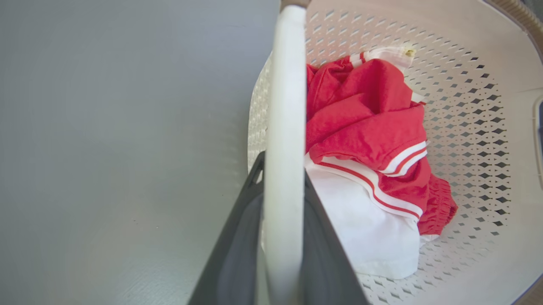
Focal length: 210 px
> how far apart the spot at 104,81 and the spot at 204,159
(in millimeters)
About 102 mm, straight-line.
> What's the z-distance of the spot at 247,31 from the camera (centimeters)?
Close to 21.3 cm.
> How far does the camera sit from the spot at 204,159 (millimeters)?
Roughly 191 mm from the viewpoint.
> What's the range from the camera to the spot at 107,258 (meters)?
Its depth is about 0.158 m.
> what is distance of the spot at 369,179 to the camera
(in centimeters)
It's roughly 15.5 cm from the lens.
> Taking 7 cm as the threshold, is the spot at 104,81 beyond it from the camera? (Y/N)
Y
